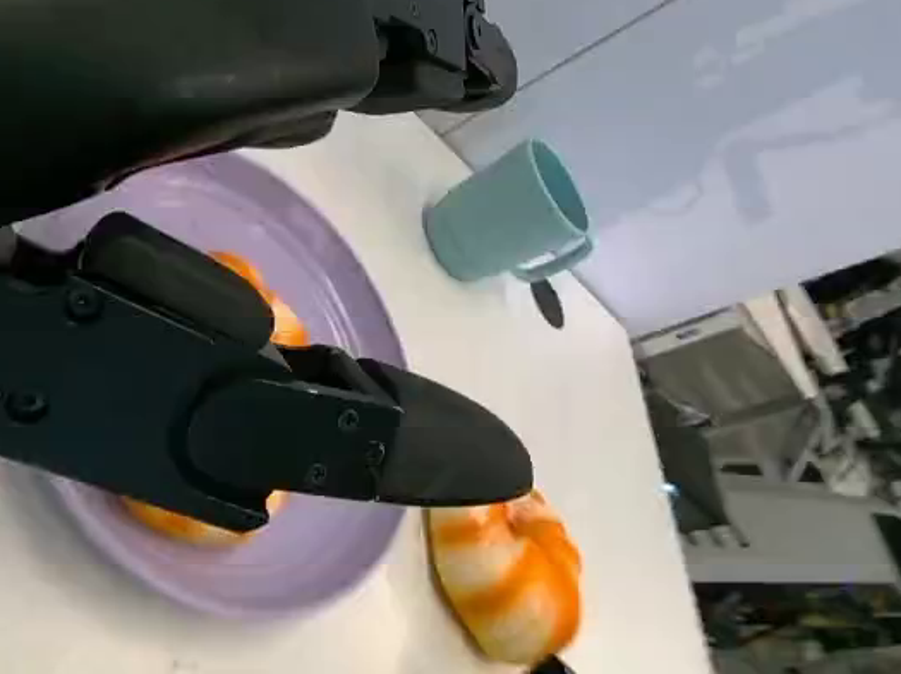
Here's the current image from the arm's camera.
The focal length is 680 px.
straight-line distance the mug near (519,211) to the plate near (220,203): 8.3 inches
the mug width estimate: 4.5 inches
farther one between the plate and the mug: The mug
